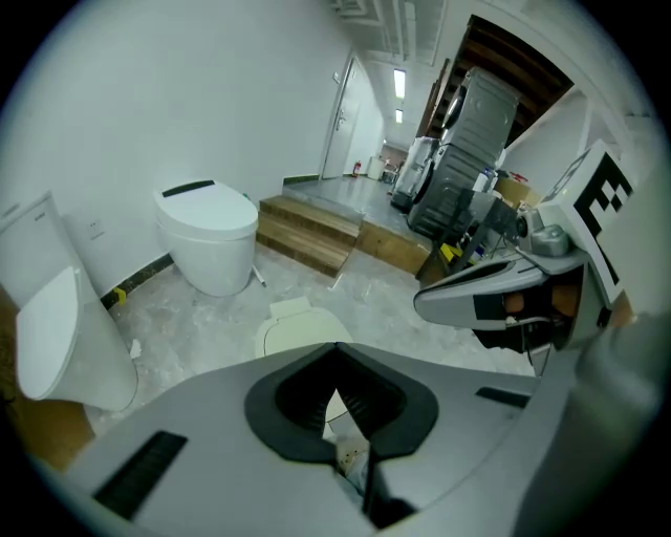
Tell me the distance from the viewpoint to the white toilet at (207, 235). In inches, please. 20.1 in
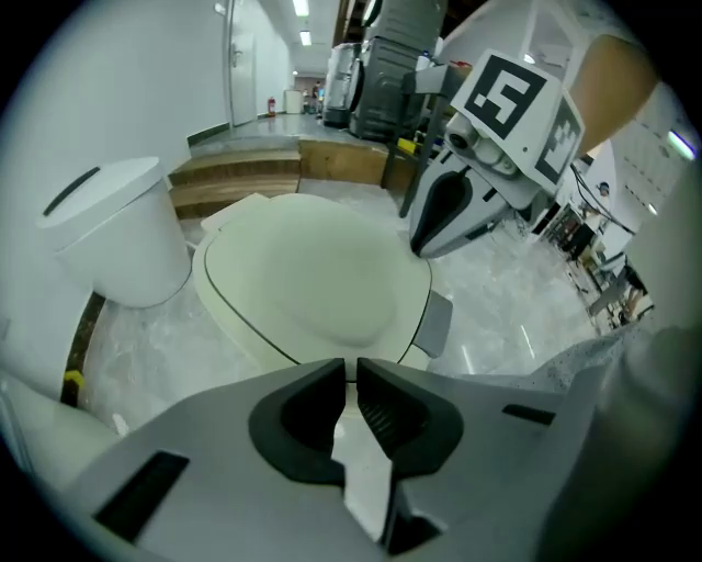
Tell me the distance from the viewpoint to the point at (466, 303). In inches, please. 27.1 in
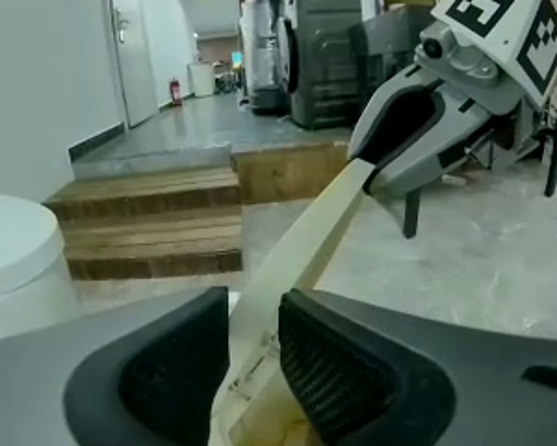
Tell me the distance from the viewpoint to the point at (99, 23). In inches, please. 65.3 in
